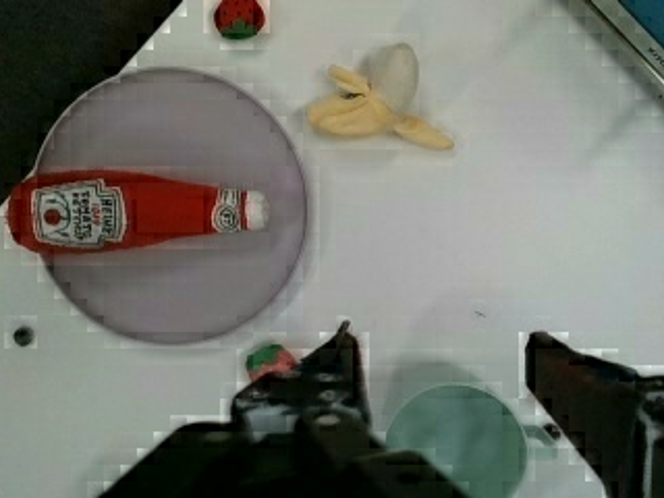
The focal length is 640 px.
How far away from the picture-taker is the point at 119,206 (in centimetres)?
52.3

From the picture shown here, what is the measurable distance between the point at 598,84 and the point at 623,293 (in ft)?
0.657

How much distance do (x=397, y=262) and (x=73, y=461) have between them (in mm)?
350

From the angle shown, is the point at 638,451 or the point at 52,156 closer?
the point at 638,451

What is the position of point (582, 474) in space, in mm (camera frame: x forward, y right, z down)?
(609, 234, 210)

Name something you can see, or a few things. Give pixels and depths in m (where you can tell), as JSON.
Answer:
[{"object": "small red strawberry", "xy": [272, 362]}, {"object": "grey plate", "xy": [173, 289], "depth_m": 0.586}, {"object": "green mug", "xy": [459, 436], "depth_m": 0.594}, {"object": "red ketchup bottle", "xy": [121, 212], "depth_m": 0.524}, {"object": "white table", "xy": [513, 239], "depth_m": 0.610}, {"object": "peeled banana", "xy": [380, 102], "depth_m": 0.578}]

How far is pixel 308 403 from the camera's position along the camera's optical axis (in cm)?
11.9

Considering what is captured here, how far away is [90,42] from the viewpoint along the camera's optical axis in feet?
4.508

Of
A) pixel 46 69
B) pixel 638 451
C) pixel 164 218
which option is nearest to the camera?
pixel 638 451

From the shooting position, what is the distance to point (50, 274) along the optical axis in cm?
58.0

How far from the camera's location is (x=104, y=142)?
1.909 ft

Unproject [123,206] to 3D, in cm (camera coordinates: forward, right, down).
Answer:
(52.3, -17.0, -3.5)

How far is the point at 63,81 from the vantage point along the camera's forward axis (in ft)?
4.511

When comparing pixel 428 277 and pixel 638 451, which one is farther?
pixel 428 277

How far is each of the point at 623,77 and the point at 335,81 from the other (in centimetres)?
27.6

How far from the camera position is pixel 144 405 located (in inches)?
23.37

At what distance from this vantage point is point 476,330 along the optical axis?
0.609 metres

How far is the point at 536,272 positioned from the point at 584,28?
0.237m
